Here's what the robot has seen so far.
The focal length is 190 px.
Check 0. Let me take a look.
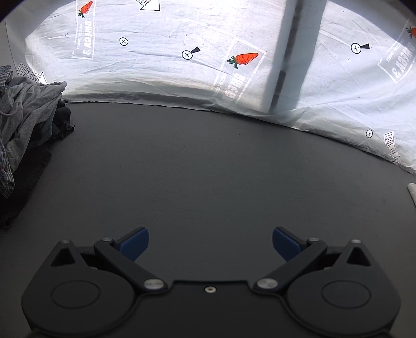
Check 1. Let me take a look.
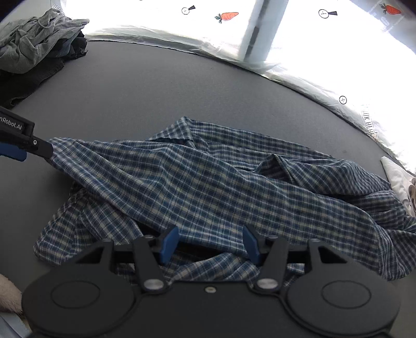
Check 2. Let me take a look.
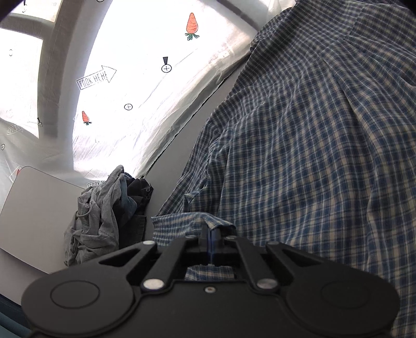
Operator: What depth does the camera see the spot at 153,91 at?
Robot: 51.2 cm
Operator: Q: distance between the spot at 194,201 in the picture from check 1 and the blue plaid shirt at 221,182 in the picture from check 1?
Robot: 3.6 cm
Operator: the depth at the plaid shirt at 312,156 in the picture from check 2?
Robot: 15.6 cm
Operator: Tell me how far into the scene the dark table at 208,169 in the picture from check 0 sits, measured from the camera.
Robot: 35.7 cm
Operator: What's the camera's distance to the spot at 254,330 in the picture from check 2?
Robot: 3.7 cm
